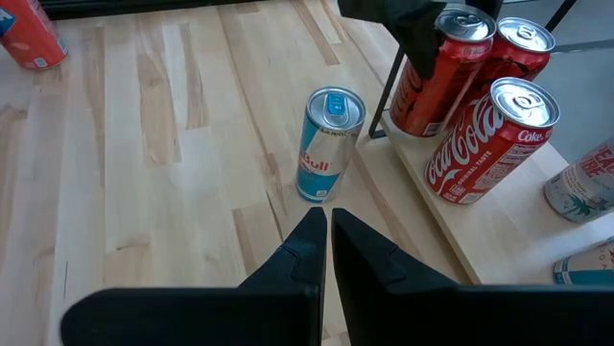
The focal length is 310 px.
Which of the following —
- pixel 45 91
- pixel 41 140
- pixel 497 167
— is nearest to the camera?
pixel 497 167

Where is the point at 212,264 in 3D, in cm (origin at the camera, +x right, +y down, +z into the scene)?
(-9.4, 9.7, 31.7)

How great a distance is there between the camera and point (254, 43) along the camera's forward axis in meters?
0.518

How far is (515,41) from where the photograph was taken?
0.289 meters

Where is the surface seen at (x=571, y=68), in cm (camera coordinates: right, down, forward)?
(174.3, -65.9, 200.6)

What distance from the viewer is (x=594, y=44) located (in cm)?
215.8

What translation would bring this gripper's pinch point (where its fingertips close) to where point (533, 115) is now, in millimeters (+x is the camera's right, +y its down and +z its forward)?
(165, -60, 126)

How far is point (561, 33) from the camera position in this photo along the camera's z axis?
221.4 centimetres

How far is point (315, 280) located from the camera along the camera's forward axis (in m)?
0.061

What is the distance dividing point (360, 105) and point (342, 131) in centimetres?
3.4

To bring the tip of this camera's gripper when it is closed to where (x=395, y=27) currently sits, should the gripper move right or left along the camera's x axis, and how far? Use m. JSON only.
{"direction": "right", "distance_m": 0.059}

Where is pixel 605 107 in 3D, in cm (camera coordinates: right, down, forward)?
(179.2, -37.2, 182.9)

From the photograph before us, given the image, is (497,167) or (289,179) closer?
(497,167)

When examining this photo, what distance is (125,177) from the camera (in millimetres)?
361

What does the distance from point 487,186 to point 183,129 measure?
357 millimetres

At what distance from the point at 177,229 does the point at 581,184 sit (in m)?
0.412

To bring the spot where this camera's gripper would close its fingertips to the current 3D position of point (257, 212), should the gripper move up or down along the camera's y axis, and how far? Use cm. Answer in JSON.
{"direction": "down", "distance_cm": 3.0}

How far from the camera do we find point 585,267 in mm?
262

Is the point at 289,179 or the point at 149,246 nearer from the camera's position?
the point at 149,246

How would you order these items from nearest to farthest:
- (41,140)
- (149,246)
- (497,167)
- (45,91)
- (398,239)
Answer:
(497,167) < (149,246) < (398,239) < (41,140) < (45,91)

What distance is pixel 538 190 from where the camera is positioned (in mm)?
349

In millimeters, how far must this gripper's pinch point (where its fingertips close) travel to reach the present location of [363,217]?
262

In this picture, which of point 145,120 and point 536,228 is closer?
point 536,228

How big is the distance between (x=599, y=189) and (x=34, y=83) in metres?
0.681

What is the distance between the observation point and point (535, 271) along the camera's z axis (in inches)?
11.67

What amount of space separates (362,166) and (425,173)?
0.274 feet

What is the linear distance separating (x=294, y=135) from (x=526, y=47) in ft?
0.871
